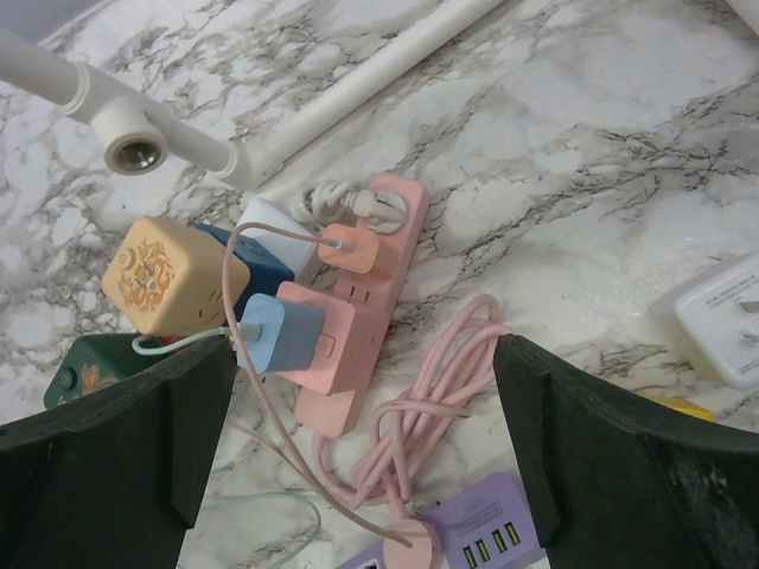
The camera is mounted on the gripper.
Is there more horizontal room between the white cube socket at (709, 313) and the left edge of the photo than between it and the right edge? Yes.
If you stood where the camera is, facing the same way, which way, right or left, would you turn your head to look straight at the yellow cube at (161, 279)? Left.
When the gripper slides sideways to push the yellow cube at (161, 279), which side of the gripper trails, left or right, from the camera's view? Right.
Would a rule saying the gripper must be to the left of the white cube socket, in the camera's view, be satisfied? Yes.
